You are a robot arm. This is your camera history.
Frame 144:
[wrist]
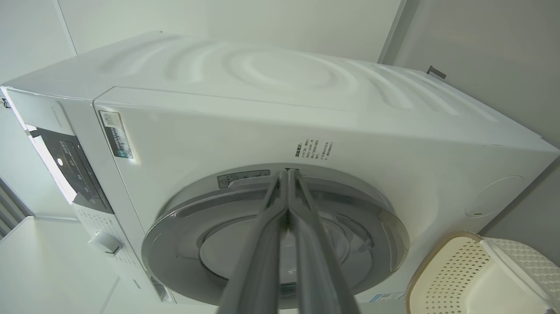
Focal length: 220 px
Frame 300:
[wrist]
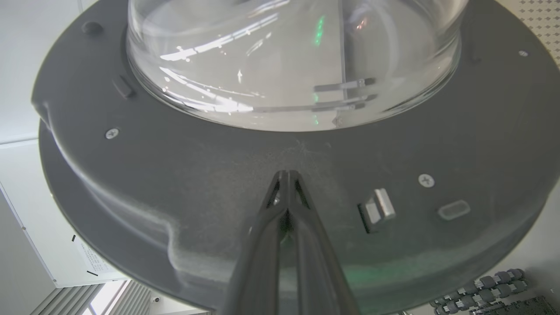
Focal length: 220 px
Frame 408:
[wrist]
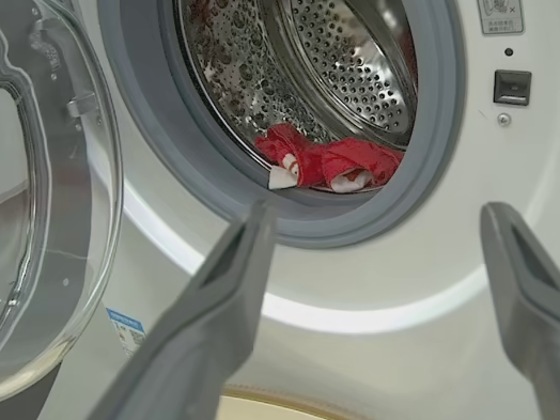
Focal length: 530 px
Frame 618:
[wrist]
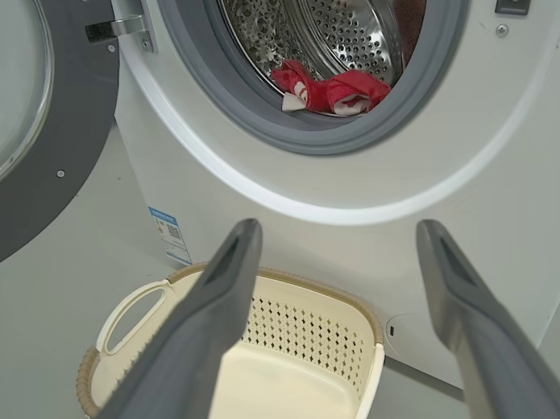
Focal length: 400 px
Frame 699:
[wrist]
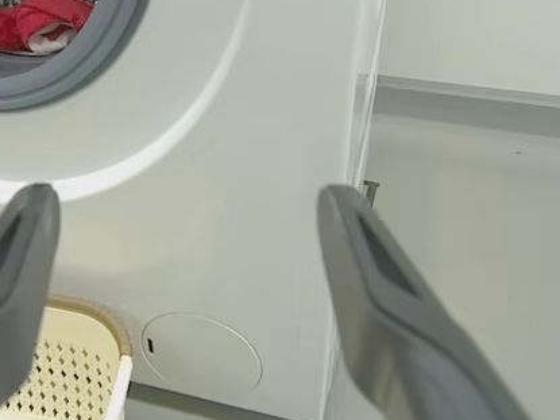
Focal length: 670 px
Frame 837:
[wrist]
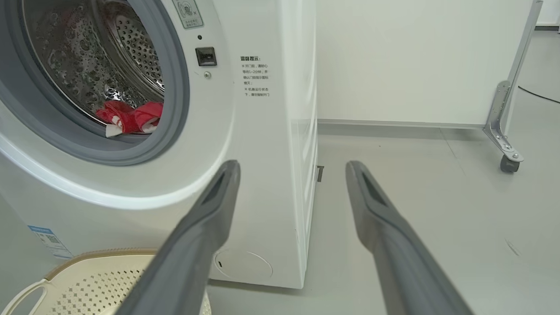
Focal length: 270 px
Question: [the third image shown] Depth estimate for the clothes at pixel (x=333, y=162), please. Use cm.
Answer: Around 47.9cm.

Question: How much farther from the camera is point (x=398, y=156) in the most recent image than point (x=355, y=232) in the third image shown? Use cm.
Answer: 46.7cm.

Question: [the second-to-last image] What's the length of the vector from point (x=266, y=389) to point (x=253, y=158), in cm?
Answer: Around 22.6cm.

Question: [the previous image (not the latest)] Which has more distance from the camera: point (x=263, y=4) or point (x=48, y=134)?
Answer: Point (x=48, y=134).

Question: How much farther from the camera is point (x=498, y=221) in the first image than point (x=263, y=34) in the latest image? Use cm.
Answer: 7.8cm.

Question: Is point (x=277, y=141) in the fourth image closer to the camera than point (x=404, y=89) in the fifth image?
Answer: Yep.

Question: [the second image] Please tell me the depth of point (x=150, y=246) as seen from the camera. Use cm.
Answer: Around 11.7cm.

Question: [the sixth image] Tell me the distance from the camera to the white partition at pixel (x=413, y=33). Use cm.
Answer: Around 73.6cm.

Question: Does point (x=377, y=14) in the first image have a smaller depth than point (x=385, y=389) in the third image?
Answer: Nope.

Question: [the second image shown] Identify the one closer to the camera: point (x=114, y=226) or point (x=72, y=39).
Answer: Point (x=114, y=226).

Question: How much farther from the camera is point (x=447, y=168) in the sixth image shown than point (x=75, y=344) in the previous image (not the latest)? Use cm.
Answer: 27.6cm.

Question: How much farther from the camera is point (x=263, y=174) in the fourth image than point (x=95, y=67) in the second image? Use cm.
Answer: 28.8cm.

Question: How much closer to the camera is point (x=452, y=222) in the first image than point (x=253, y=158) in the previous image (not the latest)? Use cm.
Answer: 11.6cm.

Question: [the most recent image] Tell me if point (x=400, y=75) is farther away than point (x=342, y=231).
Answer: Yep.

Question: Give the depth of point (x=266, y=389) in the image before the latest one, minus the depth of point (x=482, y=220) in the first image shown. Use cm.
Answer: 25.0cm.

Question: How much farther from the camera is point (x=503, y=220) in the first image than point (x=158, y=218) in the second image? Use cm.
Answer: 21.4cm.

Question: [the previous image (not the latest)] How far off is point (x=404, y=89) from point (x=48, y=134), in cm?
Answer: Around 78.8cm.

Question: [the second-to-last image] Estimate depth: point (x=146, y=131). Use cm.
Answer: Around 45.1cm.

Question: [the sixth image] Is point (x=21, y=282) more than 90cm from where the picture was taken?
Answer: Nope.

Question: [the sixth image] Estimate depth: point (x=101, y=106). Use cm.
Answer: Around 50.7cm.

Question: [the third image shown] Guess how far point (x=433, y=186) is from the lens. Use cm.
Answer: Around 34.9cm.

